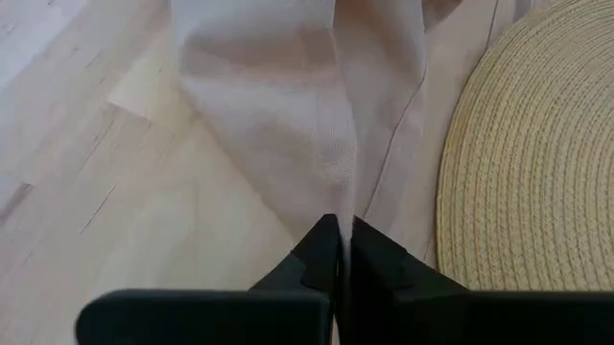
In this photo, of the spot at (20, 316) and the spot at (453, 71), the one closer to the camera is the spot at (20, 316).
The spot at (331, 149) is at a depth of 133 mm.
From the camera's viewpoint, the closer of the spot at (488, 138) and the spot at (84, 241) is the spot at (84, 241).
